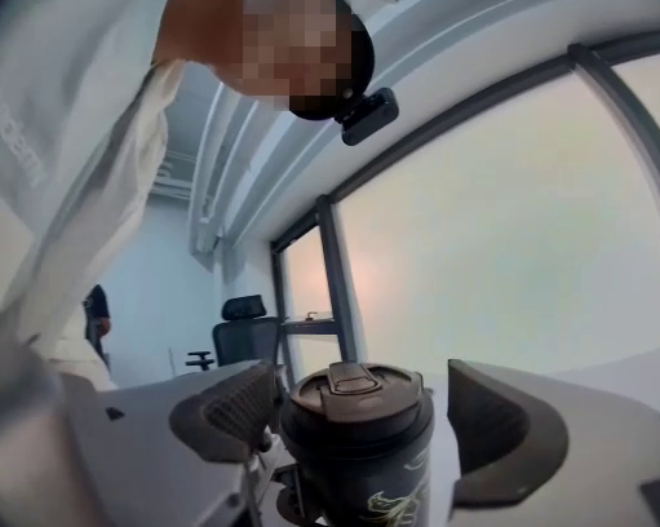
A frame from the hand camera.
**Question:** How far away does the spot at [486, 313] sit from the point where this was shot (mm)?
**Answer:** Relative to the camera, the spot at [486, 313] sits at a depth of 608 mm.

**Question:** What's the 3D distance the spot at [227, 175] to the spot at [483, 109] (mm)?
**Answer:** From the spot at [227, 175] to the spot at [483, 109] it is 1659 mm.

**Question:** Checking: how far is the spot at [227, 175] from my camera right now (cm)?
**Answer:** Looking through the camera, the spot at [227, 175] is about 134.6 cm away.

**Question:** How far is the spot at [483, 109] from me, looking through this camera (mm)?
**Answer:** The spot at [483, 109] lies at roughly 620 mm from the camera.

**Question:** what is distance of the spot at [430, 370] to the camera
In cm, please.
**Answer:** The camera sees the spot at [430, 370] at a depth of 75.8 cm.

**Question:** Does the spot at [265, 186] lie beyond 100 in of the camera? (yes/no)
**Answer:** No.

